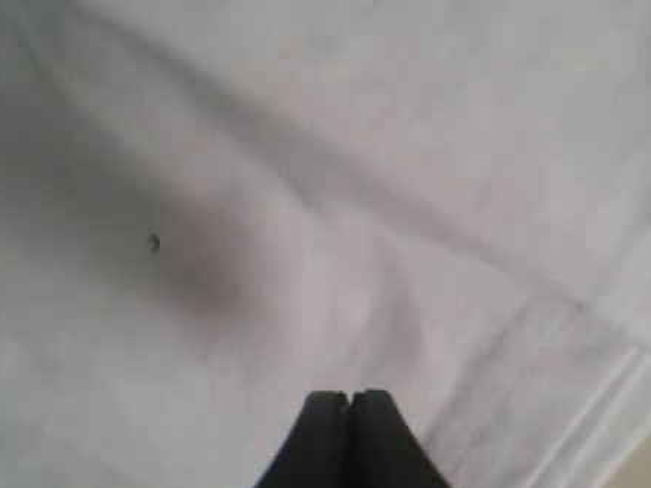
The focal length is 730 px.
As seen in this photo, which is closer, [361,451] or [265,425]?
[361,451]

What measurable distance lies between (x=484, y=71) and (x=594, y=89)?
0.019 m

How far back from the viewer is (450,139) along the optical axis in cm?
13.4

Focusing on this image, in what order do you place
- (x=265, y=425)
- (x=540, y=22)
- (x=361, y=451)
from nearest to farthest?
(x=361, y=451)
(x=540, y=22)
(x=265, y=425)

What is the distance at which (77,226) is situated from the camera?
0.152m

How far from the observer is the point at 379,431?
0.100 m

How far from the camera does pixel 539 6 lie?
12.6 cm

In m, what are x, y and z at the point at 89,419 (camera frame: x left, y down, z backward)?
(0.052, 0.039, -0.165)

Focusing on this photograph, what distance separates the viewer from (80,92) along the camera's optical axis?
0.472 feet

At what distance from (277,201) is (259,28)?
0.107ft

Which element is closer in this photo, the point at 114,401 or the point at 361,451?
the point at 361,451

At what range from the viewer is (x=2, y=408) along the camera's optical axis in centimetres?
16.8

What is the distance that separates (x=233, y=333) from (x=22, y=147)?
56 mm

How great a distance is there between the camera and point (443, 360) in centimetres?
14.7

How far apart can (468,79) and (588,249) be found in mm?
39

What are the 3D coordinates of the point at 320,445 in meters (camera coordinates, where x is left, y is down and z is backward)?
(0.001, 0.027, -0.096)

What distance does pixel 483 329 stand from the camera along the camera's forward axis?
14.4cm

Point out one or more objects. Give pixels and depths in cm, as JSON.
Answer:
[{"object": "stitched bottom hem", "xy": [571, 422], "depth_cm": 14.6}]
